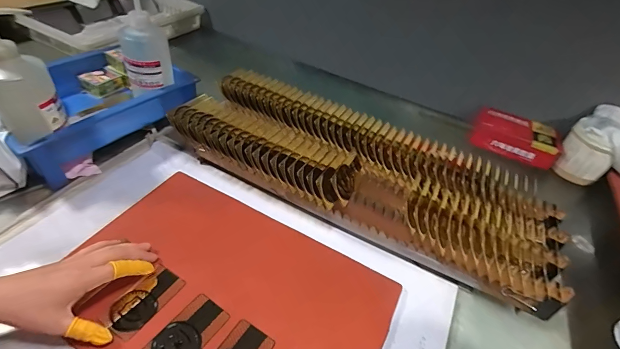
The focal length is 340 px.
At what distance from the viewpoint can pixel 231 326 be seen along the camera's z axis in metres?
0.401

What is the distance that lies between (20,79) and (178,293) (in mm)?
354

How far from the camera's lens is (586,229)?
0.735m

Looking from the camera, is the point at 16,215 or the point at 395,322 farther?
the point at 16,215

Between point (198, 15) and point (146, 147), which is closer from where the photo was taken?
point (146, 147)

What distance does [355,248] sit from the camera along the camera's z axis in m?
0.523

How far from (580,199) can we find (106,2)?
157.9 centimetres

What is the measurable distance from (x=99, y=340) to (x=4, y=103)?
0.393 metres

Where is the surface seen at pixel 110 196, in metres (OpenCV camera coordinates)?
(-0.312, 0.034, 0.536)

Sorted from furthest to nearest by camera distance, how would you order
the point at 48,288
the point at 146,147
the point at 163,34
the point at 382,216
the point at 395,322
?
the point at 163,34 → the point at 146,147 → the point at 382,216 → the point at 395,322 → the point at 48,288

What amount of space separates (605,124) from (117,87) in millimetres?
1024

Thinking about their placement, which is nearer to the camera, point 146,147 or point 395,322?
point 395,322

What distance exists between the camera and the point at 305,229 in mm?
531

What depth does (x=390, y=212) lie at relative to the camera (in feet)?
1.581

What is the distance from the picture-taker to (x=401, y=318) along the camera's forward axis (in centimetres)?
44.6

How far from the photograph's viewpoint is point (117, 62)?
2.459 ft

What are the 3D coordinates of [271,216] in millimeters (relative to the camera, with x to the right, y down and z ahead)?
(-60, 65, 538)

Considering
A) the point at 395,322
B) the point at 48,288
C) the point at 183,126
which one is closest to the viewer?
the point at 48,288

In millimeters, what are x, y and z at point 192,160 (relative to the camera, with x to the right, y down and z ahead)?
(-219, -26, 641)

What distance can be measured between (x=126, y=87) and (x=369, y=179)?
578 mm

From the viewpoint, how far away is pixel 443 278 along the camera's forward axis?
506 millimetres

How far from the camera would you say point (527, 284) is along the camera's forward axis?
0.433 meters

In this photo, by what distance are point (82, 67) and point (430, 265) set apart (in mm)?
786
